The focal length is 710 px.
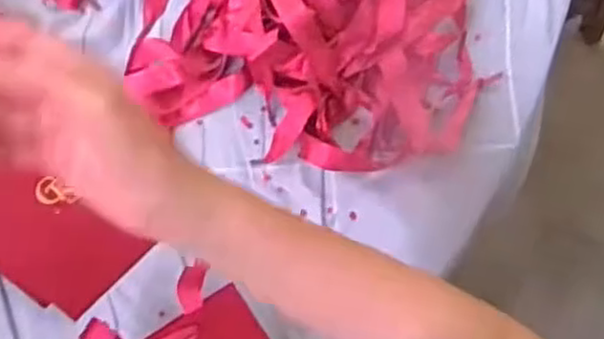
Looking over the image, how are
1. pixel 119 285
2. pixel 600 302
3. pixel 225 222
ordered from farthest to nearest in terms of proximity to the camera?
1. pixel 600 302
2. pixel 119 285
3. pixel 225 222

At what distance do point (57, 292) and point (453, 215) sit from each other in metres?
0.333

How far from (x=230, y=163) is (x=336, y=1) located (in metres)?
0.158

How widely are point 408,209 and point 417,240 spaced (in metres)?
0.026

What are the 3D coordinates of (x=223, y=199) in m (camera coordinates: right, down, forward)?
(-0.039, 0.015, 0.353)

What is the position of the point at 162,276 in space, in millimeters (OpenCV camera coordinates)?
(-115, 89, 579)

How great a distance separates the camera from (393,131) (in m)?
0.610

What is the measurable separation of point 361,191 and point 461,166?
3.25 inches

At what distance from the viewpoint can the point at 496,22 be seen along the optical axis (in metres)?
0.626

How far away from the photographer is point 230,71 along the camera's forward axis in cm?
61.3

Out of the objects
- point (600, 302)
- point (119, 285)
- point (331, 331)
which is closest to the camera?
point (331, 331)

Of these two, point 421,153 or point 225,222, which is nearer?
point 225,222

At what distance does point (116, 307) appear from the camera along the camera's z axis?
57.4 cm

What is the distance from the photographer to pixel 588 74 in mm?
1518

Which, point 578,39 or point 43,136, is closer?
point 43,136

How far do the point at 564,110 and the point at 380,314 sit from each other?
125.3 centimetres

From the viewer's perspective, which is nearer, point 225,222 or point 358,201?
point 225,222

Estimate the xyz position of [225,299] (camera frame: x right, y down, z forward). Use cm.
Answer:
(-5.6, 9.4, 50.5)

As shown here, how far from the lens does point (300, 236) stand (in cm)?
37.4

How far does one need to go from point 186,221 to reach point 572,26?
139.4 cm

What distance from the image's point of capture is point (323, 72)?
58.7cm

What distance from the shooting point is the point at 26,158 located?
1.204 feet

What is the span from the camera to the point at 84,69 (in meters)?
0.337
